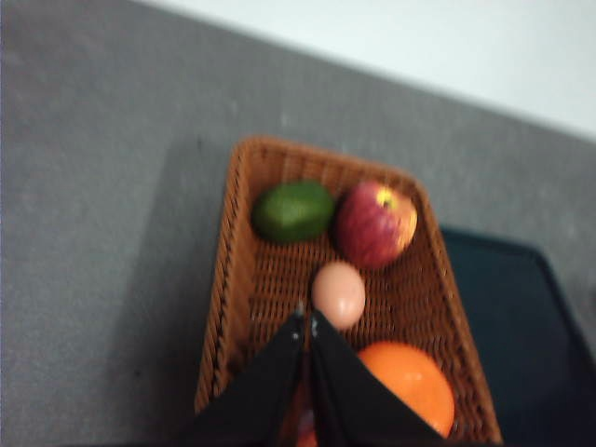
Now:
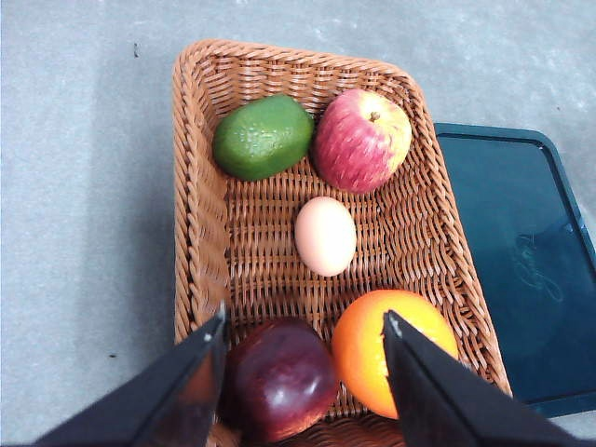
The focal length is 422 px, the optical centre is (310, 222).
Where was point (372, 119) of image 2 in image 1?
[384, 204]
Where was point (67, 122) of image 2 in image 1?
[137, 185]
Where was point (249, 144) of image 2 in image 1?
[282, 212]
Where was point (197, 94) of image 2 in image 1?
[247, 171]
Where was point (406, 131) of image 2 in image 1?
[413, 216]
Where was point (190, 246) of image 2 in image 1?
[226, 276]
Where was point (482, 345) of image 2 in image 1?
[478, 406]
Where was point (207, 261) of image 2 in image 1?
[235, 295]
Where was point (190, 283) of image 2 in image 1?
[222, 304]
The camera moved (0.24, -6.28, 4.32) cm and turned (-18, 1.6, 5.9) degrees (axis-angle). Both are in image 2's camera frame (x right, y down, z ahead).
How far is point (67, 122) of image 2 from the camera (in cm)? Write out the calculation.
Same point in image 1: (137, 185)
Lens distortion: small
Without the rotation = (137, 185) rotated by (18, -1.6, -5.9) degrees = (99, 63)
Disparity in y = 63 - 122 = -59 px
Pixels from centre = 63 - 222 = -159 px
Depth = (focal length · move down - pixels from centre · move ahead) / disparity = (422 · (-6.28) - (-159) · 4.32) / (-59) = (-2650.16 - (-686.88)) / (-59) = -1963.28 / (-59) = 33.3 cm
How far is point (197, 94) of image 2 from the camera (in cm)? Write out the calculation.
Same point in image 1: (247, 171)
Lens distortion: small
Without the rotation = (247, 171) rotated by (18, -1.6, -5.9) degrees = (216, 34)
Disparity in y = 34 - 94 = -60 px
Pixels from centre = 34 - 222 = -188 px
Depth = (focal length · move down - pixels from centre · move ahead) / disparity = (422 · (-6.28) - (-188) · 4.32) / (-60) = (-2650.16 - (-812.16)) / (-60) = -1838 / (-60) = 30.6 cm
